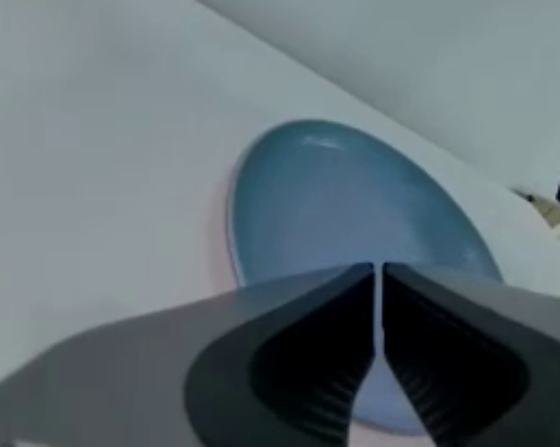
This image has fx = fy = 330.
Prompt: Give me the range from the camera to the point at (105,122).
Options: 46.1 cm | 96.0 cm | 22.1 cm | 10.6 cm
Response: 22.1 cm

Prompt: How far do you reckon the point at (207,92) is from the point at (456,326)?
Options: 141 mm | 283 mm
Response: 283 mm

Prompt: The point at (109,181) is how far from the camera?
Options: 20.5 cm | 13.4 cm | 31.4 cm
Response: 20.5 cm

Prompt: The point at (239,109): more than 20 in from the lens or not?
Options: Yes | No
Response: No

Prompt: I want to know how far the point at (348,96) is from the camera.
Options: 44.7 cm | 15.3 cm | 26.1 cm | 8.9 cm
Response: 44.7 cm

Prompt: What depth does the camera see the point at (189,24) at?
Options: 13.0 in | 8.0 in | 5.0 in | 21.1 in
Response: 13.0 in

